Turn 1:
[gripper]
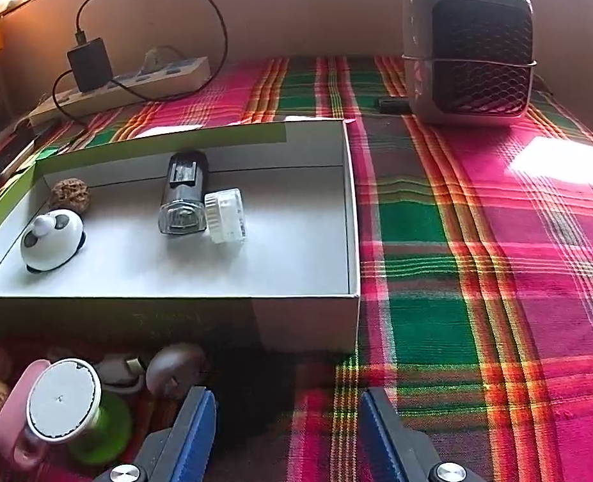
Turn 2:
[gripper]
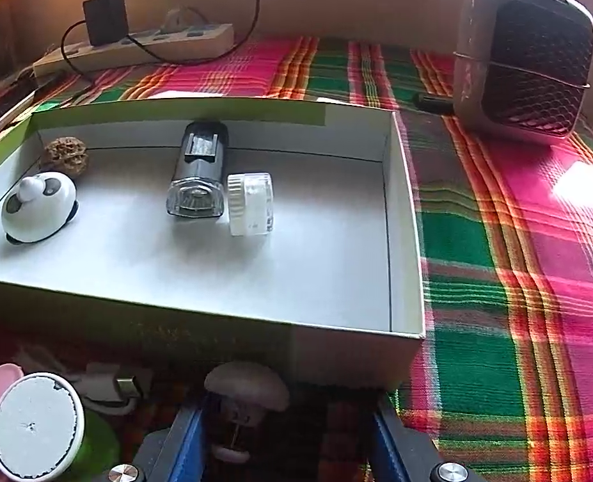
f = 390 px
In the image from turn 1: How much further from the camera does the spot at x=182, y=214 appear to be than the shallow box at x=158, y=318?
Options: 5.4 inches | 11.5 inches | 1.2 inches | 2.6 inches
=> 2.6 inches
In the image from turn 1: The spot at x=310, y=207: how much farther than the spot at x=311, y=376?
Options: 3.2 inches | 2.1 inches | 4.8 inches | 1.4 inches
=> 3.2 inches
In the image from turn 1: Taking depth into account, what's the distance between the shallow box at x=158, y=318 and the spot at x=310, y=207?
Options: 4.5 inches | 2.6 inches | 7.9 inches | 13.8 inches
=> 4.5 inches
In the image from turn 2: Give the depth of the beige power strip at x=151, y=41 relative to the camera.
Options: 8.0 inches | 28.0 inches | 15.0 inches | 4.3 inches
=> 15.0 inches
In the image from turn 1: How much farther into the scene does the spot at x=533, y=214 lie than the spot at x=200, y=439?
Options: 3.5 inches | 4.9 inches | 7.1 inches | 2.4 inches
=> 4.9 inches
